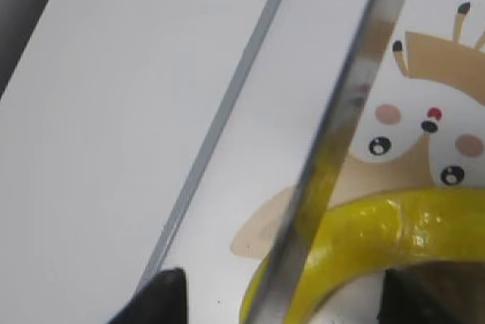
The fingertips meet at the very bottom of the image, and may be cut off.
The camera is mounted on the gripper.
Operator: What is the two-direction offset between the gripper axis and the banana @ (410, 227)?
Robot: Right: 6.0cm; down: 4.6cm.
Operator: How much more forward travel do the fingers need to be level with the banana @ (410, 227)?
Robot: About 13.2cm.
